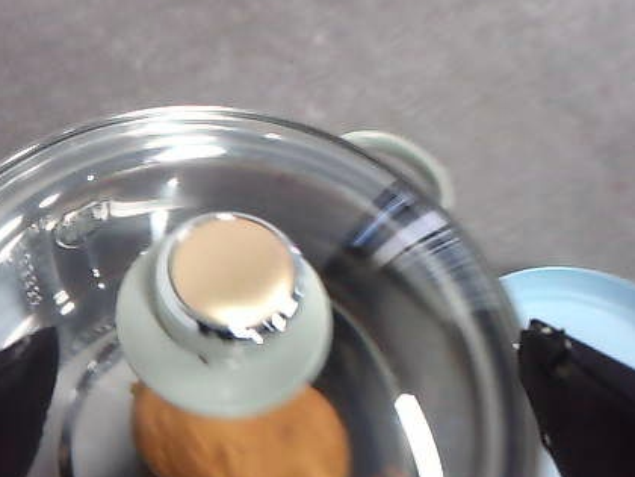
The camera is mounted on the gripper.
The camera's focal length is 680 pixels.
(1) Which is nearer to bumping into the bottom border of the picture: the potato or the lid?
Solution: The potato.
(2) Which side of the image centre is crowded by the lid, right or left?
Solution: Left.
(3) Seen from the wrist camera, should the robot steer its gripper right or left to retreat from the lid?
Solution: Right.
